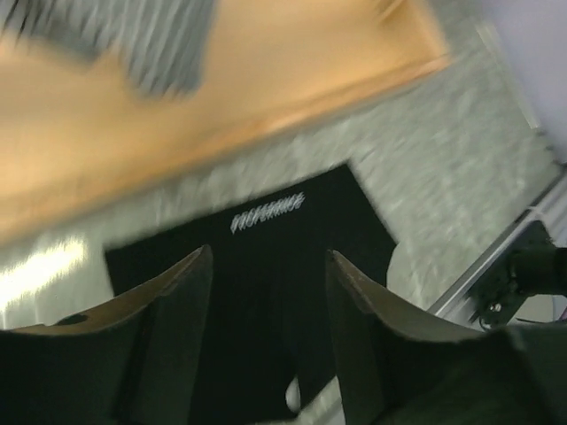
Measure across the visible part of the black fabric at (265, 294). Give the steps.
Actual span ≈ 20.7 cm
Opposite edges: (233, 207), (305, 404)
Span in pixels = √((305 - 233)² + (404 - 207)²) = 210 px
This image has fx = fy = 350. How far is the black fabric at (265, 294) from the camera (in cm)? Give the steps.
Depth = focal length × actual span / span in pixels = 350 × 20.7 / 210 = 34.5 cm
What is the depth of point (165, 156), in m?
0.275
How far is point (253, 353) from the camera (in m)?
0.326
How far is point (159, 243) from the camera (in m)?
0.309
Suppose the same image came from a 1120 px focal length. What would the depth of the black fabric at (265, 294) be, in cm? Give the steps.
Depth = focal length × actual span / span in pixels = 1120 × 20.7 / 210 = 110.4 cm
